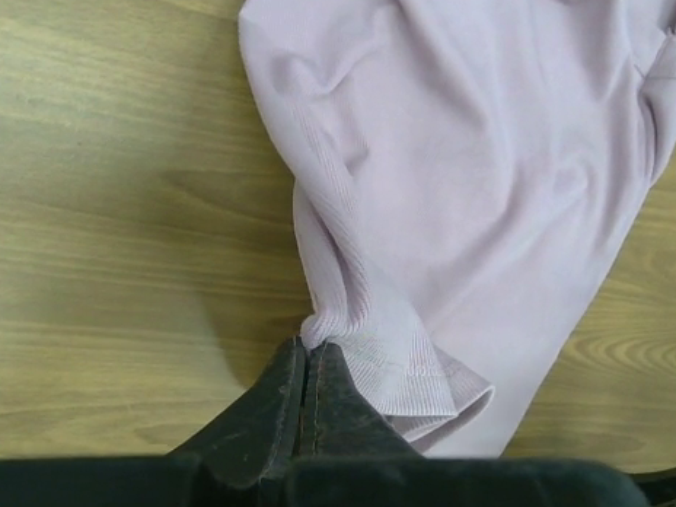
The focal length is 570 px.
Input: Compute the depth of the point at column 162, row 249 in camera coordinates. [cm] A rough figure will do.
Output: It's roughly 29 centimeters from the lens.
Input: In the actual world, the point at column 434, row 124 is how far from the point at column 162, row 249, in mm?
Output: My estimate is 160 millimeters.
